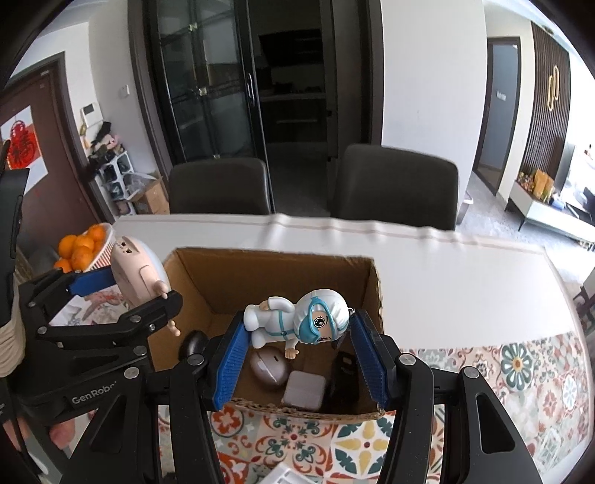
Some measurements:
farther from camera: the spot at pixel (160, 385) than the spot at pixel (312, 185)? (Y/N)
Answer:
N
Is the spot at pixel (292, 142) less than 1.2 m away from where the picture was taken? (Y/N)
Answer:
N
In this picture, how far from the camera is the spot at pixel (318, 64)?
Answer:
2.24 m, roughly.
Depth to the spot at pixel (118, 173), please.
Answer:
1.29 m from the camera.
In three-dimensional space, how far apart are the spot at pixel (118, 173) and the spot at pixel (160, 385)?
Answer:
1.98 m or so.
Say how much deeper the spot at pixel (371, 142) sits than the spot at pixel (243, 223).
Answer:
Close to 0.56 m.
